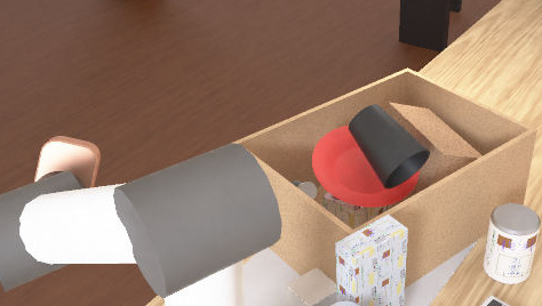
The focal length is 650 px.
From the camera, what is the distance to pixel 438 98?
118.7 cm

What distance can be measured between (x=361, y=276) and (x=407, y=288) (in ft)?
0.655

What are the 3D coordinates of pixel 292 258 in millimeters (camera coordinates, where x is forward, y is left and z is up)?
(1041, -34, -169)

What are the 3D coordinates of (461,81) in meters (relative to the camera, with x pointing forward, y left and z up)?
(1.537, -0.458, 0.173)

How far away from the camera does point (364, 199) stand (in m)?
1.022

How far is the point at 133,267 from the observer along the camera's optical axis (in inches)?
78.79

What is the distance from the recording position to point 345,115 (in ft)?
3.884

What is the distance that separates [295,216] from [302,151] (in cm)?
21.0

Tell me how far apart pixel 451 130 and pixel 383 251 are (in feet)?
1.232

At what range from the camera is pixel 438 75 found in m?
1.569

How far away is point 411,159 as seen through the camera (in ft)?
3.432

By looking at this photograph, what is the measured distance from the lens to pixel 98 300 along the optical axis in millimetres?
1899

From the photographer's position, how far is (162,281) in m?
0.433

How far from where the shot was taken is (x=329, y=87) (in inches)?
112.25

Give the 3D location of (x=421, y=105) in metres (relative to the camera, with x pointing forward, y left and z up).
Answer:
(1.235, -0.289, 0.092)
